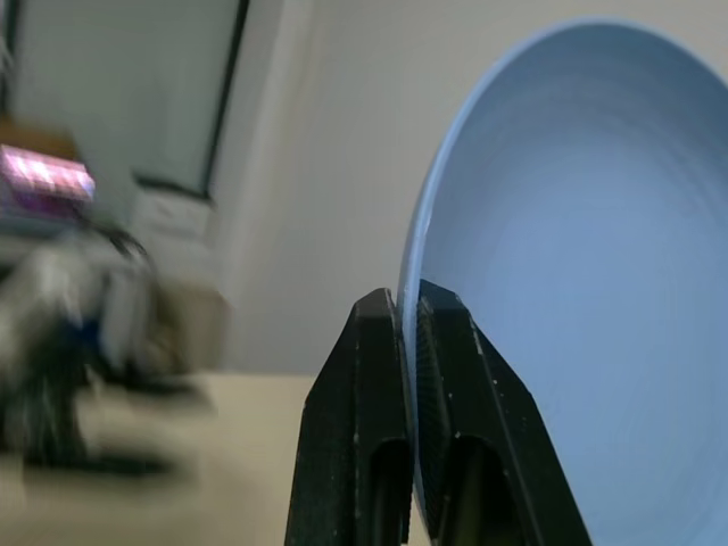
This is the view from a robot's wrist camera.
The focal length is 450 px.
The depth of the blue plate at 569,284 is 13 centimetres.
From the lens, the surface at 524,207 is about 13 centimetres away.
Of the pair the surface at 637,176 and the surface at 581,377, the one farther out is the surface at 637,176.
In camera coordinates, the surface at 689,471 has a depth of 14 centimetres.
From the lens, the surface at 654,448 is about 14 centimetres away.
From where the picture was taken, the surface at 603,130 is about 14 centimetres away.
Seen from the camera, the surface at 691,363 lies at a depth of 15 centimetres.
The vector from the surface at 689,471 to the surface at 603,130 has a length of 11 centimetres.
